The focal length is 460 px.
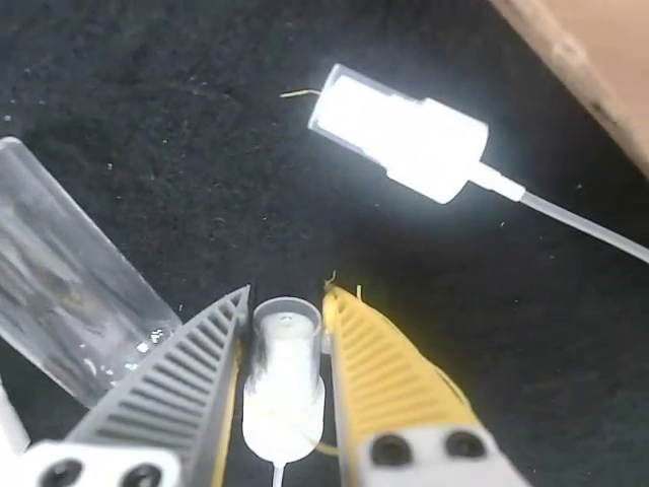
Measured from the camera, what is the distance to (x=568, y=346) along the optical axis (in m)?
0.172

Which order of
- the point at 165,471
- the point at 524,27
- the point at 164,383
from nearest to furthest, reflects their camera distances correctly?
1. the point at 165,471
2. the point at 164,383
3. the point at 524,27

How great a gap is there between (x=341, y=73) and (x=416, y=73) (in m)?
0.022

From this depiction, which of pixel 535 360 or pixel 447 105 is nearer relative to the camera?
pixel 447 105

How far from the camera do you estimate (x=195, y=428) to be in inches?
3.35

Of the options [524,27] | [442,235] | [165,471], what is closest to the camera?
[165,471]

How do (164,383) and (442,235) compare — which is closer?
(164,383)

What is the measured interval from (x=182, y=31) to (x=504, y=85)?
9.3cm

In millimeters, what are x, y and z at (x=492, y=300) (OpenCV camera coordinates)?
(64, 23, 166)

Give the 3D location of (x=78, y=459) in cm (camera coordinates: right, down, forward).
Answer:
(-3.6, 3.4, 7.1)

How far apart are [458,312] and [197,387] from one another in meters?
0.108

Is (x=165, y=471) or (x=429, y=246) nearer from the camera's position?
(x=165, y=471)

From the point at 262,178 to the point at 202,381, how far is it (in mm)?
74

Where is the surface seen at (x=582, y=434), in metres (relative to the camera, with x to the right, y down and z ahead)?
(0.113, 0.083, 0.194)

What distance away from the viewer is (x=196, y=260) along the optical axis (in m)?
0.171

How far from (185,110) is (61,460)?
10.3 centimetres

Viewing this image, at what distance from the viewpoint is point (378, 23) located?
12.5cm

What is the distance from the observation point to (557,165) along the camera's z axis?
0.456ft

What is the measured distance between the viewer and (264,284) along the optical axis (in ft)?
0.569

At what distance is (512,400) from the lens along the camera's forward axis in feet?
0.618

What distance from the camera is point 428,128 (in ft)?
0.400

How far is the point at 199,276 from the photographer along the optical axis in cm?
17.5

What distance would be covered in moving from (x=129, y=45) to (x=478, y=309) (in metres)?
0.145
